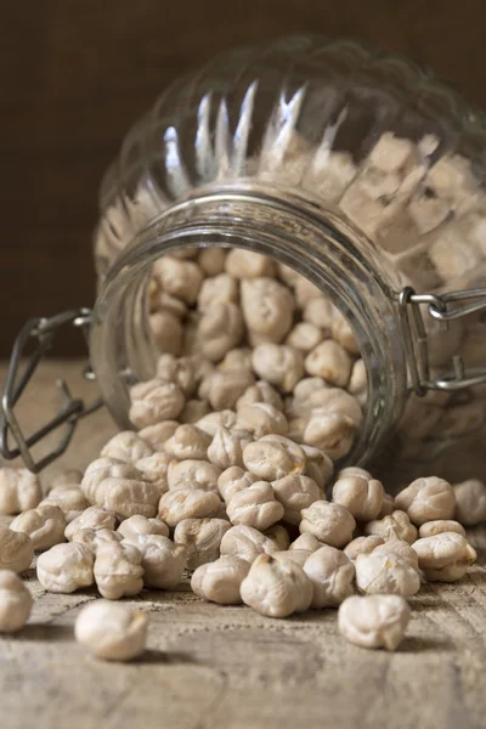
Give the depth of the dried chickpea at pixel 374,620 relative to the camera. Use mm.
246 mm.
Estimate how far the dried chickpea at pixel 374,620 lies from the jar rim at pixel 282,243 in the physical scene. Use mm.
82 mm.
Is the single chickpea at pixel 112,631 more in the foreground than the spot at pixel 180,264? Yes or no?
Yes.
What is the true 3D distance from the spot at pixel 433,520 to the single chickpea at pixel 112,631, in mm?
77 mm.
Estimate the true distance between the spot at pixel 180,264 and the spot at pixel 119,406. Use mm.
33 mm.
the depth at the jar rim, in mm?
303 mm.
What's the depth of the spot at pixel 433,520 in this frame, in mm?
295 mm.
